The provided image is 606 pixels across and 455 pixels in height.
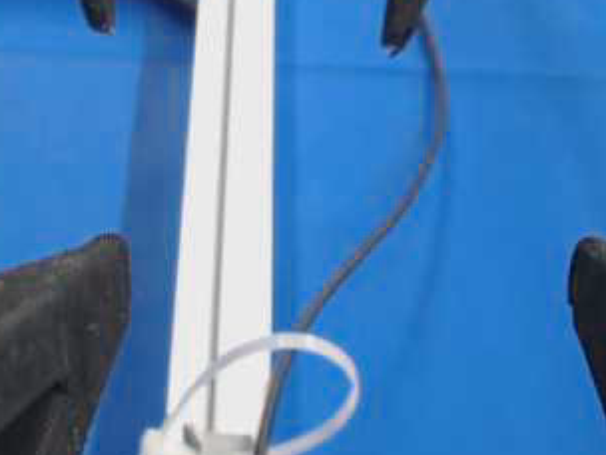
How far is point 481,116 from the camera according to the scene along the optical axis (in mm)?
514

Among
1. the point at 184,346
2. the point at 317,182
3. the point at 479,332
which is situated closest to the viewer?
the point at 184,346

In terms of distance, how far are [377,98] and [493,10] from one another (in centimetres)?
9.0

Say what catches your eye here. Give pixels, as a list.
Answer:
- wire (405, 206)

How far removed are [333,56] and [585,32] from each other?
0.118 meters

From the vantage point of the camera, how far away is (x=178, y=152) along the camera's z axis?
481mm

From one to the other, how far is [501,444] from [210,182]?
134 millimetres

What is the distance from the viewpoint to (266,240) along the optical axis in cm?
42.2

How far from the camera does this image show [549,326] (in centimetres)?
43.2

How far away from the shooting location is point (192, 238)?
1.382ft

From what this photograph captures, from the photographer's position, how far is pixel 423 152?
49.3 cm

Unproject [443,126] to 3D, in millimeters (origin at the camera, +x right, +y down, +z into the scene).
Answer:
(56, -40, 502)

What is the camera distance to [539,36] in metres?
0.559

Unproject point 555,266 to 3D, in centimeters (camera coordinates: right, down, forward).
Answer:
(9.0, 1.4, 45.3)

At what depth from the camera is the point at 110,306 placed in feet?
0.491

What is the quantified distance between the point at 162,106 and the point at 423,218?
11.4cm

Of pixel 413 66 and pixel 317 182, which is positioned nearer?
pixel 317 182

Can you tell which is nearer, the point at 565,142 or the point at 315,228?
the point at 315,228
